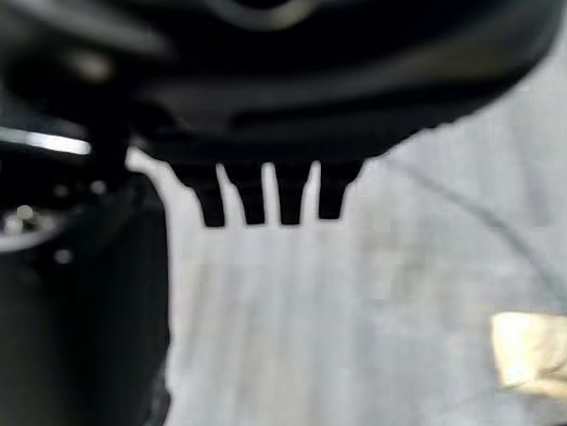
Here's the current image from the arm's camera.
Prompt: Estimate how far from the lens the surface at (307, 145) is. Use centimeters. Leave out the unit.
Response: 7.0

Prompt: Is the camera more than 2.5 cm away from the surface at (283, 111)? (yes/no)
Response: Yes

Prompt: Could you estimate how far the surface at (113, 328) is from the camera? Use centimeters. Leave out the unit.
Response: 7.0

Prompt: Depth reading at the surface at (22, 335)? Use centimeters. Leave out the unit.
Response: 6.0

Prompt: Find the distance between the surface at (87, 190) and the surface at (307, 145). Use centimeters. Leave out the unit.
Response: 4.5

